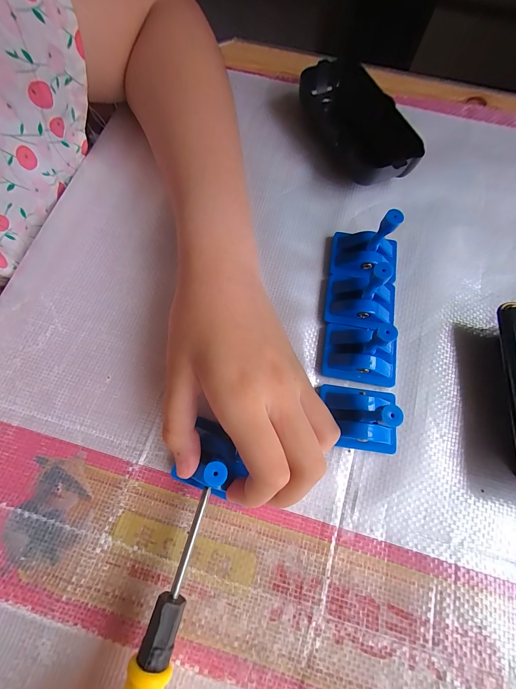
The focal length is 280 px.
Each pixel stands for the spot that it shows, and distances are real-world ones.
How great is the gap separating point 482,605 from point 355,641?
0.217ft

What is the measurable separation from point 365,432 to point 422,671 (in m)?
0.109

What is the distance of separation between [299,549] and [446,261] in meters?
0.206

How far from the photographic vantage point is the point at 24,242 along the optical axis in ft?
0.708

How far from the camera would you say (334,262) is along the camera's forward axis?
0.192m

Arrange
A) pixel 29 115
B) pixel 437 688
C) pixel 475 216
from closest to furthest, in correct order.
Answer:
pixel 437 688, pixel 29 115, pixel 475 216

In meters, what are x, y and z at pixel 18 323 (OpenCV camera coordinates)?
(-0.150, -0.013, 0.176)

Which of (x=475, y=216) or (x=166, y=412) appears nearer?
(x=166, y=412)

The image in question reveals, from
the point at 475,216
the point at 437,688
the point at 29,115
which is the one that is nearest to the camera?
the point at 437,688

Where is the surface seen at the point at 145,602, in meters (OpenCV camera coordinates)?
(-0.055, 0.126, 0.140)

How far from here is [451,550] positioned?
0.149 metres

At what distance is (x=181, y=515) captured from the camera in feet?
0.494

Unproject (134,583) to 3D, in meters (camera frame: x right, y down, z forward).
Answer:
(-0.062, 0.119, 0.142)

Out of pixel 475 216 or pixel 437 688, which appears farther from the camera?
pixel 475 216

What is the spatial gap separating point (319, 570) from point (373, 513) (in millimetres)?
40

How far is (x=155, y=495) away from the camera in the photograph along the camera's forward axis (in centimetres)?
15.4

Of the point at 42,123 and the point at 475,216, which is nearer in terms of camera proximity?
the point at 42,123

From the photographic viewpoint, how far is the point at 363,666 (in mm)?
133

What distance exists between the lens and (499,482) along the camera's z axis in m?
0.159

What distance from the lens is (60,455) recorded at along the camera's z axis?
158mm

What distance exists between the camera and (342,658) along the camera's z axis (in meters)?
0.134

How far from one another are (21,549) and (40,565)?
0.043 ft

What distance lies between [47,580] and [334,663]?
0.471ft
